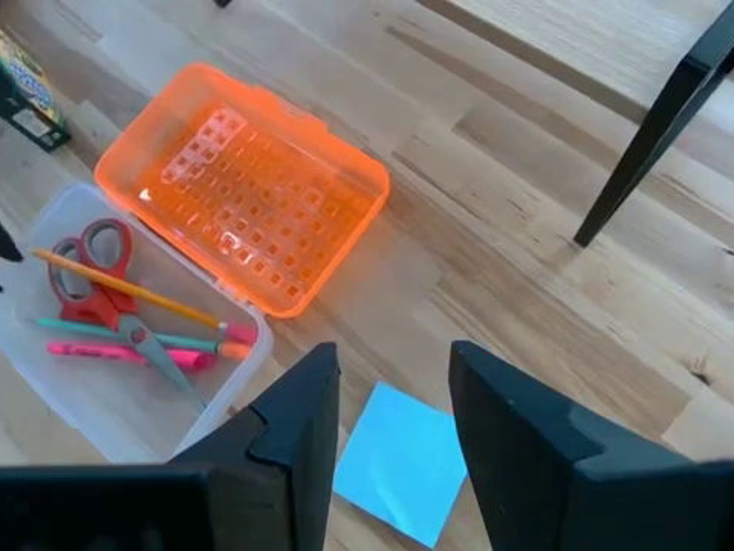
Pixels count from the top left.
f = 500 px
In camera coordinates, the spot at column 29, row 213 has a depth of 42.7 cm.
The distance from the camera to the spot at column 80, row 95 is 46.3 cm.
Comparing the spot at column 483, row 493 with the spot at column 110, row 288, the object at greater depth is the spot at column 110, row 288.
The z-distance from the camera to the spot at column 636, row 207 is 36.1 cm.
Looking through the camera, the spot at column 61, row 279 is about 38.5 cm away.
